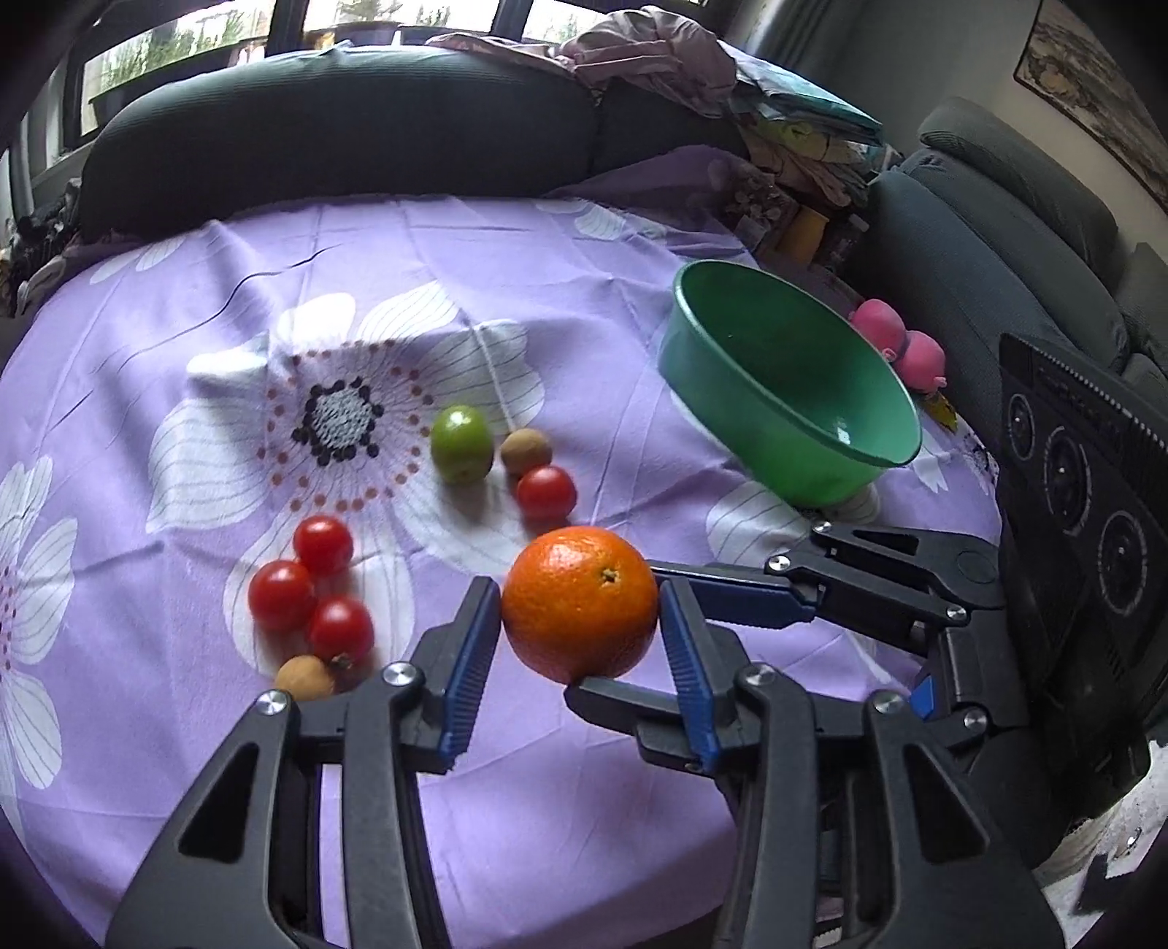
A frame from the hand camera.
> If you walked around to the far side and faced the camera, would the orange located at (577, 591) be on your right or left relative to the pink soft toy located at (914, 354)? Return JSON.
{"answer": "right"}
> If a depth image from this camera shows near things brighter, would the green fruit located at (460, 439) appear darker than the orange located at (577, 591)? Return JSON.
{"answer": "yes"}
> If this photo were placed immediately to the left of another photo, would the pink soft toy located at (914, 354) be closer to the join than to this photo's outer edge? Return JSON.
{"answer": "yes"}
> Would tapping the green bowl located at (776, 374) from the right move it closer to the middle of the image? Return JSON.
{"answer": "yes"}
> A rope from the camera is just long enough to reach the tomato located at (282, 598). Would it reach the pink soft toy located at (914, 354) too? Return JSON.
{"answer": "no"}
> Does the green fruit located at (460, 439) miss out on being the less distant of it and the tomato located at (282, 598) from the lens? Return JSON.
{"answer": "yes"}
